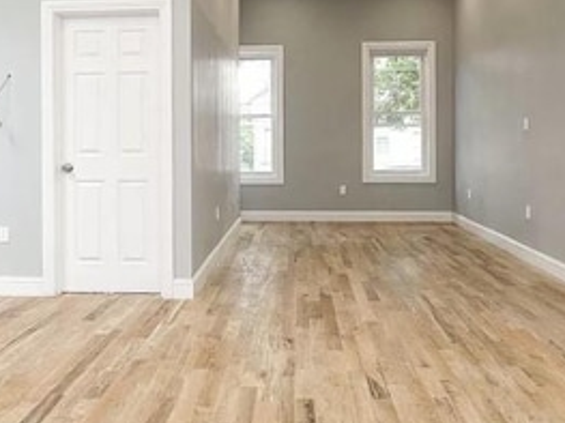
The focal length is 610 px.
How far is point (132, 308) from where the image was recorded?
3951 millimetres

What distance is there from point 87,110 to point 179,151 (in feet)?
2.39

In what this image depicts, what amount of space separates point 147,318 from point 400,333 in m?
1.47

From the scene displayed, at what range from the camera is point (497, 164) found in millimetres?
5941

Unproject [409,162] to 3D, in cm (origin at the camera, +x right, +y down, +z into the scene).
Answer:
(166, -68, 795)

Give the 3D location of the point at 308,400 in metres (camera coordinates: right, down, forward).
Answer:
(0.11, 0.73, 2.54)

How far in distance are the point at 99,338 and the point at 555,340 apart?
7.77 feet

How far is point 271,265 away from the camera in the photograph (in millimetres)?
5295

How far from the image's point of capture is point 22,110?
13.6ft

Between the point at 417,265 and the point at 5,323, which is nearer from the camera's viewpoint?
the point at 5,323

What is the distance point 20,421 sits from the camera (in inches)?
93.8

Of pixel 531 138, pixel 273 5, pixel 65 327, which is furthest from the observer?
pixel 273 5

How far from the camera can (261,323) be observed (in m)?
3.62

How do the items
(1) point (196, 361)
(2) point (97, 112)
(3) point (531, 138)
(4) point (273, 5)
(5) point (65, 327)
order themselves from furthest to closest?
(4) point (273, 5)
(3) point (531, 138)
(2) point (97, 112)
(5) point (65, 327)
(1) point (196, 361)

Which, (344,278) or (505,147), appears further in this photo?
(505,147)

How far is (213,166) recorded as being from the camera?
5260mm

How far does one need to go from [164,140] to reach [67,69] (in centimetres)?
85

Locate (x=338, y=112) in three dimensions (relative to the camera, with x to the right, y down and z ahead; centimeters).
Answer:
(73, -132, 788)

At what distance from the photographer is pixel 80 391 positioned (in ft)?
8.72

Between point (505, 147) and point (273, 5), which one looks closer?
point (505, 147)

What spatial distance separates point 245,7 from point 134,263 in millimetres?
4610

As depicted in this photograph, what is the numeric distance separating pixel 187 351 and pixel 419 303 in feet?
5.21

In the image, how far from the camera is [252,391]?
2636 millimetres
